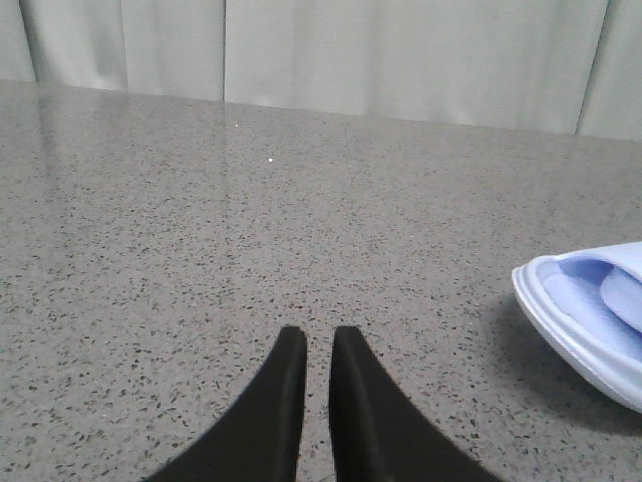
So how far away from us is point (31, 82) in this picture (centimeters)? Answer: 62.8
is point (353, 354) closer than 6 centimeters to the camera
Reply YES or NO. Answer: NO.
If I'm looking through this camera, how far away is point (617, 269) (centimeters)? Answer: 23.9
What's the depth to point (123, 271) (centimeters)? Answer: 27.4
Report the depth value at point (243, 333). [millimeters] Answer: 236
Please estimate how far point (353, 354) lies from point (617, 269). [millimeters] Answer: 197
